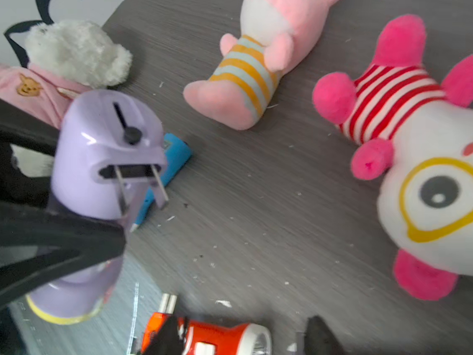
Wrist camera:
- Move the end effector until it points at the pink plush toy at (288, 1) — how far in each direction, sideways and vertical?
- 3.5 centimeters to the right and 10.2 centimeters up should do it.
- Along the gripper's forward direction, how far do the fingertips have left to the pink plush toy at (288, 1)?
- Roughly 25.7 centimeters.
